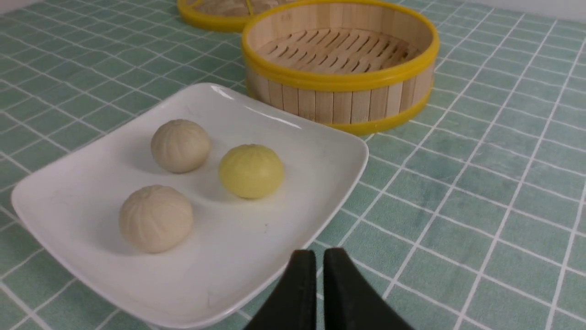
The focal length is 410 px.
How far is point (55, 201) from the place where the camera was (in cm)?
36.5

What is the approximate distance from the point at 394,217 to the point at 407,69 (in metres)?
0.157

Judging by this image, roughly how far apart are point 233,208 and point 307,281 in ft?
0.865

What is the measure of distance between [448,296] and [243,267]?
0.146m

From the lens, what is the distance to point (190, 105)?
0.470m

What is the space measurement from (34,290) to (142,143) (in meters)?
0.170

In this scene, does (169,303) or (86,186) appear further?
(86,186)

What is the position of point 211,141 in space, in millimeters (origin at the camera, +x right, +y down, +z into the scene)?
(-93, -32, 428)

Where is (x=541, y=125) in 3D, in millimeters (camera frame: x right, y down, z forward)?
(253, -49, 441)

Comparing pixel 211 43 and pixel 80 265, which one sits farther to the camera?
pixel 211 43

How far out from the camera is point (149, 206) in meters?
0.302

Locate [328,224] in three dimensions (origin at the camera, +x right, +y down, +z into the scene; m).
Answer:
(0.022, 0.043, 0.344)

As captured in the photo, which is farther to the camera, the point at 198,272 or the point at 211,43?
the point at 211,43

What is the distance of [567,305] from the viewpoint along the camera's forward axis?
278 millimetres

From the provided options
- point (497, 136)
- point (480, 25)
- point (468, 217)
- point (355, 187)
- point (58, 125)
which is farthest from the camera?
point (480, 25)

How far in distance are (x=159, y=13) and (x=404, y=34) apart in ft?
1.531

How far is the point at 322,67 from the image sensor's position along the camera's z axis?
0.502 m

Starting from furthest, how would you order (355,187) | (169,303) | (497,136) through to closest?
(497,136), (355,187), (169,303)

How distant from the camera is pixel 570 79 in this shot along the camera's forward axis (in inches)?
20.25

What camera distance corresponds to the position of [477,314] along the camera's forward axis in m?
0.276

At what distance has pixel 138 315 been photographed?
10.04 inches

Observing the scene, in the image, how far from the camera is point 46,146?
0.453m

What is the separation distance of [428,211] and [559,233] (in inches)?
3.90
